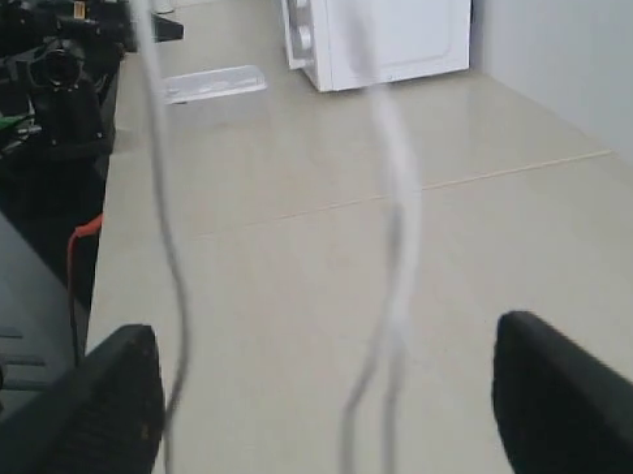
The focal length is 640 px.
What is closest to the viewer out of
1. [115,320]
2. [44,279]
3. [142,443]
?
[142,443]

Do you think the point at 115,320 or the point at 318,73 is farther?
the point at 318,73

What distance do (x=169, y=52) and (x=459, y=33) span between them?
73.6cm

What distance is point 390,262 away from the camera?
2.365ft

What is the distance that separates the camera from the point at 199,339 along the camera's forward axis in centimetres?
65.1

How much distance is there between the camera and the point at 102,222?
0.869 metres

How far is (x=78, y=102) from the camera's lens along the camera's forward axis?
1033 millimetres

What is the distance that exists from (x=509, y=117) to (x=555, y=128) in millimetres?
77

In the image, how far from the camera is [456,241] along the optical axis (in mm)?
749

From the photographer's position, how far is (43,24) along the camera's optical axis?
3.166 feet

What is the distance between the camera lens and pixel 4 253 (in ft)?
4.194

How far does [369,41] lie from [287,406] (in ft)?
2.555

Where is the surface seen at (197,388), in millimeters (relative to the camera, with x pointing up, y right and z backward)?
(-136, -108, -596)

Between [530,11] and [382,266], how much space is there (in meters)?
0.572

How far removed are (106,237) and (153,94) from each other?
1.763 feet

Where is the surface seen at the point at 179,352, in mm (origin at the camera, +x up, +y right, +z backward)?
(-109, -131, -626)

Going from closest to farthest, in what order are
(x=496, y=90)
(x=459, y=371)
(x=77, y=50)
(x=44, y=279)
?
(x=459, y=371)
(x=77, y=50)
(x=496, y=90)
(x=44, y=279)

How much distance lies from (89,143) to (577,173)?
756mm

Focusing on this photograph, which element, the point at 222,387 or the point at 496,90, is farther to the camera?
the point at 496,90

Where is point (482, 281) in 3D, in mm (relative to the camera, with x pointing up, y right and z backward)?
(-47, 175, -683)

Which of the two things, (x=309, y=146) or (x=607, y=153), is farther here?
(x=309, y=146)

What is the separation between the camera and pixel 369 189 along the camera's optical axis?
87.5 cm

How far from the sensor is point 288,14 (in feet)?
3.880
